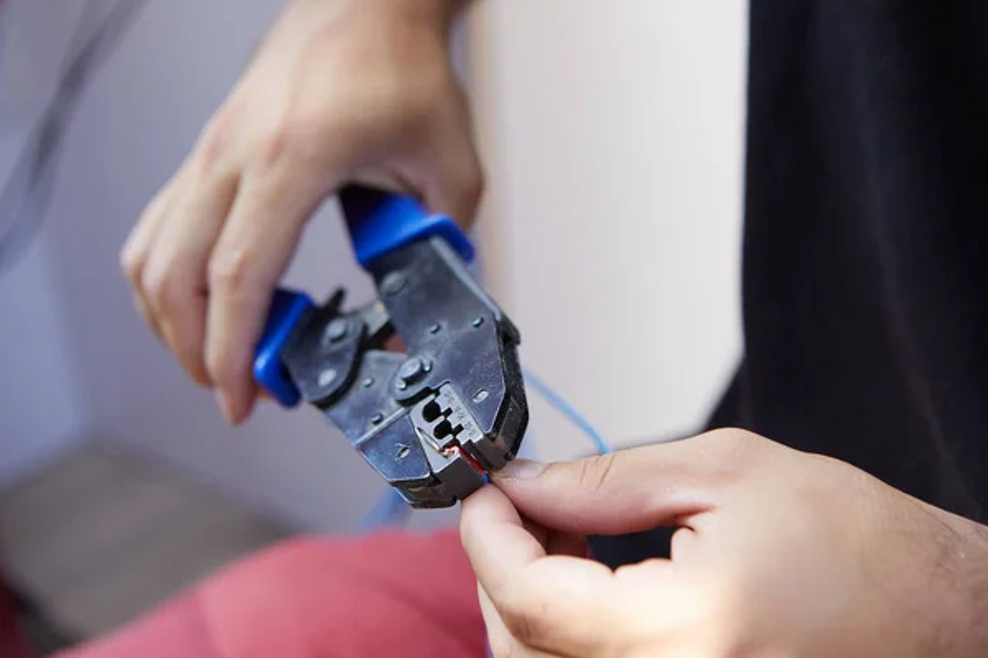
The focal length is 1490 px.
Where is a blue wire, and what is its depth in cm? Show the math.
Position in the image: (568, 412)
Edges: (522, 369), (613, 451)
Size in pixels = √((613 − 522)² + (451 − 369)²) = 122 px
Real size ≈ 5.2 cm
Distance from the camera = focal length × real size / size in pixels = 1490 × 5.2 / 122 = 63.5 cm
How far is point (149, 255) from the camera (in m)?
0.662
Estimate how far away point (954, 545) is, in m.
0.442
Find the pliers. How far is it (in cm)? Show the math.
Position in the image: (422, 384)
Edges: (340, 193), (465, 495)
Size in pixels = √((465 − 340)² + (495 − 193)²) = 327 px
Real size ≈ 12.0 cm
Distance from the camera = focal length × real size / size in pixels = 1490 × 12.0 / 327 = 54.7 cm
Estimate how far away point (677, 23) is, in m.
0.896
